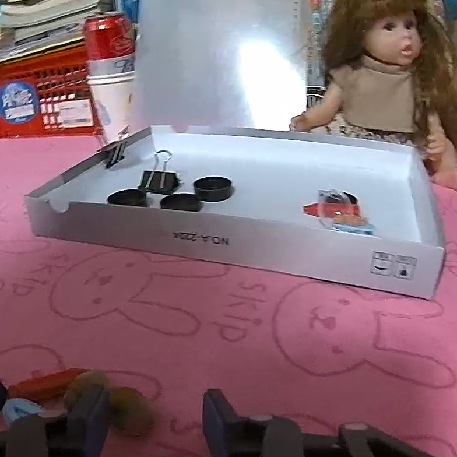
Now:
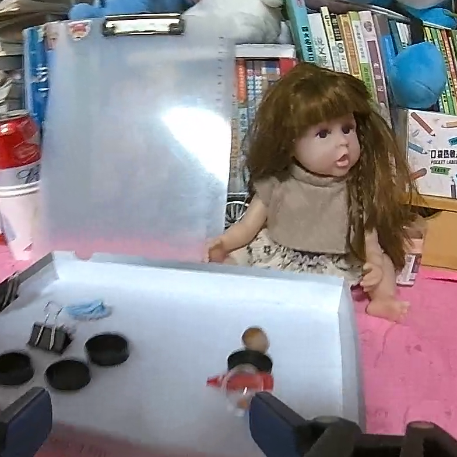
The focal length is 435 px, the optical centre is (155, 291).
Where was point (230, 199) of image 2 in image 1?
[309, 90]
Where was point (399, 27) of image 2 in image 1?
out of view
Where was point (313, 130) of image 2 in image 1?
[380, 23]
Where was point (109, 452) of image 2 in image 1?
[232, 237]
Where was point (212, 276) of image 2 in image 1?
[298, 142]
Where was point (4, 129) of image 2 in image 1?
[101, 24]
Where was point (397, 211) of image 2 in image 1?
[455, 101]
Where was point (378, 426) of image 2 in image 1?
[451, 251]
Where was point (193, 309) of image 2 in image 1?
[283, 167]
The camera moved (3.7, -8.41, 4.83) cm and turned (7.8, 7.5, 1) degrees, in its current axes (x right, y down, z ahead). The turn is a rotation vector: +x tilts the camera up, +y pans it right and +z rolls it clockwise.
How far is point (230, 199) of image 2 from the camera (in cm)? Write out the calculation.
Same point in image 1: (309, 90)
Lens distortion: too large to triangulate
Depth ≈ 47.7 cm
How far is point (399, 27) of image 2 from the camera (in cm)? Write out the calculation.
Same point in image 1: out of view, so can't triangulate
Depth ≈ 40.0 cm
